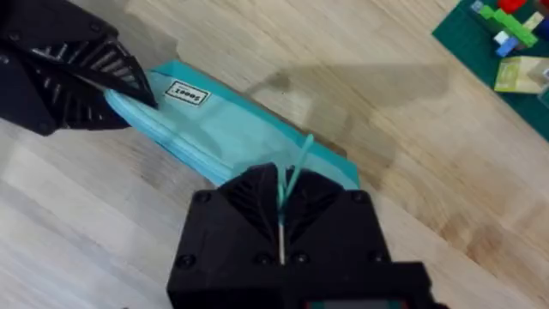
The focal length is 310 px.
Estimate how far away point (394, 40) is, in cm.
29.4
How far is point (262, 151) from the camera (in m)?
0.233
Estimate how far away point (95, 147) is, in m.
0.324
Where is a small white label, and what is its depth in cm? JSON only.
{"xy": [182, 91], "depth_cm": 26.2}
